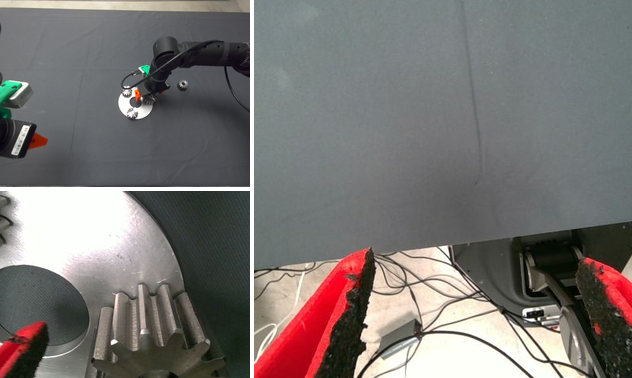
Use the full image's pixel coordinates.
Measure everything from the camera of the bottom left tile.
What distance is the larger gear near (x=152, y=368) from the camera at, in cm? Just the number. 8
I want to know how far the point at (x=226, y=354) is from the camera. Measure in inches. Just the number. 5
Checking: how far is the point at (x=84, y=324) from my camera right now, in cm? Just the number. 12
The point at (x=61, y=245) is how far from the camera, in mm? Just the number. 94
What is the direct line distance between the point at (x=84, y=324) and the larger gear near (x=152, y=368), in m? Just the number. 0.05
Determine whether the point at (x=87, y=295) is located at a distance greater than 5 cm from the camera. yes
